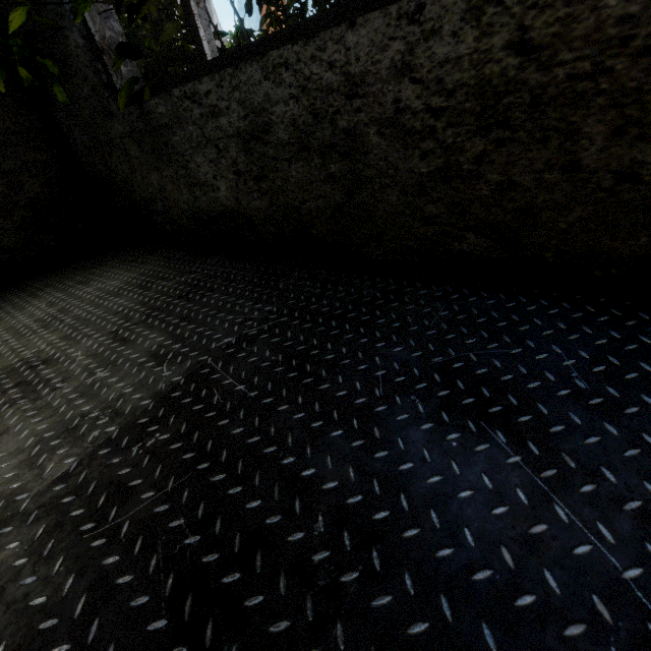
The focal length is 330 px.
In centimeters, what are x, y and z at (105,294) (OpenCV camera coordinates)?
(-138, -19, 203)

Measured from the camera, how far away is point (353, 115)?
4.05ft

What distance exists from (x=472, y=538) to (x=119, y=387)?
3.99ft

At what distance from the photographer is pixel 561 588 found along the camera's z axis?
0.53 meters

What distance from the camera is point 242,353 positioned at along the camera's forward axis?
1238 millimetres

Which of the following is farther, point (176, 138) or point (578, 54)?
point (176, 138)

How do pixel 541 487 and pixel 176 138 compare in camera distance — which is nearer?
pixel 541 487

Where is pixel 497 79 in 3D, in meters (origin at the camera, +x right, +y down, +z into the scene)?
(0.50, -0.71, 0.94)

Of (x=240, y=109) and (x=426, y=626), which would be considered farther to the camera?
(x=240, y=109)

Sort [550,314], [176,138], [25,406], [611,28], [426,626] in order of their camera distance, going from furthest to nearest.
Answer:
[176,138] > [25,406] > [550,314] > [611,28] > [426,626]

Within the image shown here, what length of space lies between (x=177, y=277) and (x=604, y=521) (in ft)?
7.03

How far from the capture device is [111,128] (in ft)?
7.21

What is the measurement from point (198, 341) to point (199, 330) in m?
0.09

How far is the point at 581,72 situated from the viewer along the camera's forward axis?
84 cm

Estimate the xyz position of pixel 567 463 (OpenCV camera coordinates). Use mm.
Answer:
(511, 292, 688)

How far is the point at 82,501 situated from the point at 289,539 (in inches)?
22.6

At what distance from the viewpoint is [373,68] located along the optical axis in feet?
3.64

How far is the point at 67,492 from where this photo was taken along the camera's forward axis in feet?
2.85

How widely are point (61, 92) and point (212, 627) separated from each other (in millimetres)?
3106

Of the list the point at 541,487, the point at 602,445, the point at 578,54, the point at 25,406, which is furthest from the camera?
the point at 25,406

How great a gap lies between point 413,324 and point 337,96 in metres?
0.91

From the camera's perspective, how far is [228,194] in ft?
6.20

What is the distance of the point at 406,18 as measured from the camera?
985 mm
